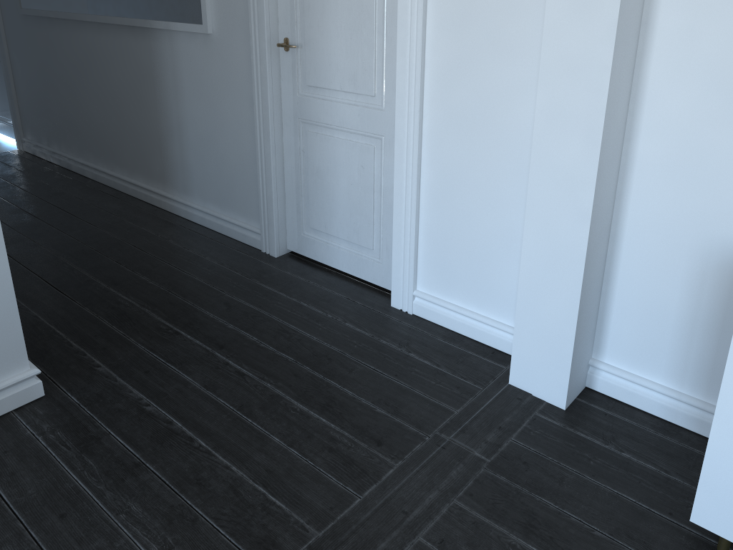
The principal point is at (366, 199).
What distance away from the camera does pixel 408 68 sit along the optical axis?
2.52m

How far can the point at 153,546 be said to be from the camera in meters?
1.69

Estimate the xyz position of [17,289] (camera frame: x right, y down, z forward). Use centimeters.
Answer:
(-169, 43, 305)

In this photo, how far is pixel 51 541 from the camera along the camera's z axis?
1705mm

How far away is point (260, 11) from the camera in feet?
9.85

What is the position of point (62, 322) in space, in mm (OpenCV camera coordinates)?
(-1334, 539, 2767)

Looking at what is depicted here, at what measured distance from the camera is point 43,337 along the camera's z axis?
8.71 ft

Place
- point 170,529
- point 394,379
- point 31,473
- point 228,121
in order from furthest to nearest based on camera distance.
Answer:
point 228,121, point 394,379, point 31,473, point 170,529

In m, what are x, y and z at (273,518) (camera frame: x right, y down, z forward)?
(-0.26, 0.90, 1.78)

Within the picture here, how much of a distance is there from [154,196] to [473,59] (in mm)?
2580

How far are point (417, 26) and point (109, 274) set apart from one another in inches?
78.5

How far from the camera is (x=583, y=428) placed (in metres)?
2.14

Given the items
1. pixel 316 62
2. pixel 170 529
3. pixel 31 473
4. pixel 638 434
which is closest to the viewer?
pixel 170 529

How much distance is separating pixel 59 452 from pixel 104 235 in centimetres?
186

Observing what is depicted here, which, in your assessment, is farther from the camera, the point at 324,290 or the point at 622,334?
the point at 324,290

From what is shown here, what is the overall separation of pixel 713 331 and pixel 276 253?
2.12 meters

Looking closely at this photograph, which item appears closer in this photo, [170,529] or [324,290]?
[170,529]

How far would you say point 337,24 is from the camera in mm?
2813

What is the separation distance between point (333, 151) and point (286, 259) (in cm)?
72

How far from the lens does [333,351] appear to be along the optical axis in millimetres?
2566

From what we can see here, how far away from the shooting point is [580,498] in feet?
6.09

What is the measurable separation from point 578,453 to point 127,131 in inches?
133

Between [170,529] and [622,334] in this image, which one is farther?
[622,334]
